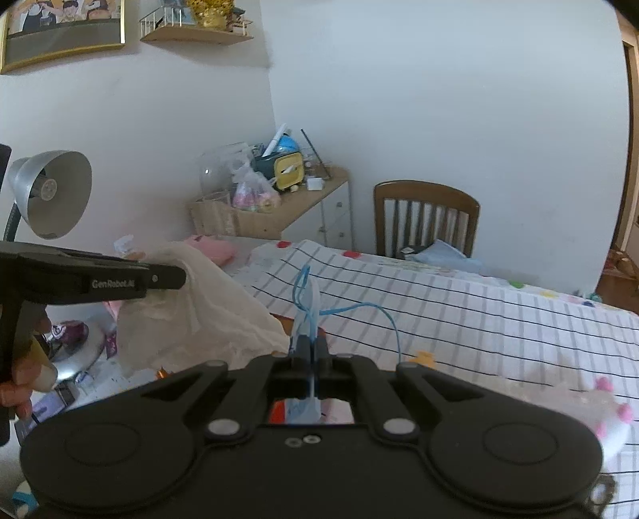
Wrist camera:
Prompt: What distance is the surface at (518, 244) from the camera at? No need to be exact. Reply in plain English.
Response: Somewhere near 1063 mm.

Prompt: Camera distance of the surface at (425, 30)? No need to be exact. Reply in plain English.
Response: Estimated at 797 mm.

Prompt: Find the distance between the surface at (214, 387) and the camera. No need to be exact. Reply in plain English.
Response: The surface at (214, 387) sits about 75 mm away.

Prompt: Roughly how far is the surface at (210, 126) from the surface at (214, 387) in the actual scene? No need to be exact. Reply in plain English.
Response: Around 1095 mm, point to point.

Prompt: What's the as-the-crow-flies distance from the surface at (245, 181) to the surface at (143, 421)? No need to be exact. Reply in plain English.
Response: Around 883 mm, point to point.

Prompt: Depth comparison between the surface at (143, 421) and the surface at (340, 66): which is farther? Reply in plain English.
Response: The surface at (340, 66) is the more distant one.

